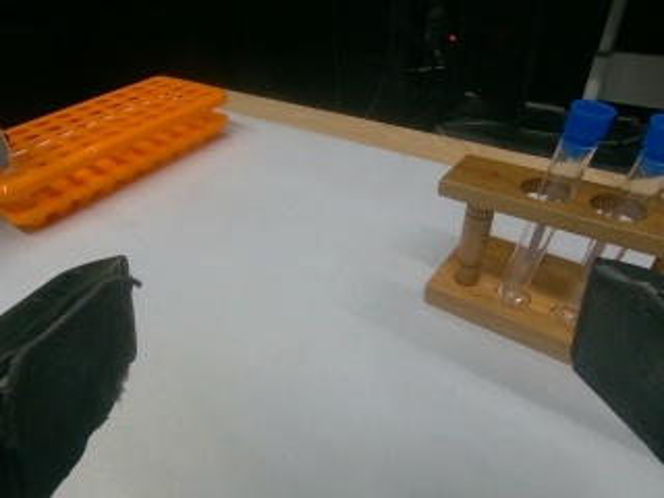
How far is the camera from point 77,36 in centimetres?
107.5

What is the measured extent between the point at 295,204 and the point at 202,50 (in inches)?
52.41

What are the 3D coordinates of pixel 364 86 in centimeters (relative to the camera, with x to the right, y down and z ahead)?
(10.8, -55.9, 155.3)

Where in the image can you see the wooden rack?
(611,225)

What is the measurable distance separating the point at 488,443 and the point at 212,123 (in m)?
0.397

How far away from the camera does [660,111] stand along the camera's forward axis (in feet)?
4.722

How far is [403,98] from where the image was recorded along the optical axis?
1.638m

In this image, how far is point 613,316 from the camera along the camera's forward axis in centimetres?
7.9

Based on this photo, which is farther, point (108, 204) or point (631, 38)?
point (631, 38)

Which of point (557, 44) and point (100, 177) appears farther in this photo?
point (557, 44)

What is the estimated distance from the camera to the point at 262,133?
0.492m

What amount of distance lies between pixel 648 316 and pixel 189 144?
0.447m

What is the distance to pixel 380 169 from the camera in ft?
1.359

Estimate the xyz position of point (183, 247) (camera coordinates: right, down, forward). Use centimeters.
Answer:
(-11.2, -0.1, 33.4)

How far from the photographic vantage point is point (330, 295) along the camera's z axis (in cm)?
28.8

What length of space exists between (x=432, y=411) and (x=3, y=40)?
1140 millimetres

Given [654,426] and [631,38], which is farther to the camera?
[631,38]

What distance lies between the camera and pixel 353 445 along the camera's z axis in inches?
8.22
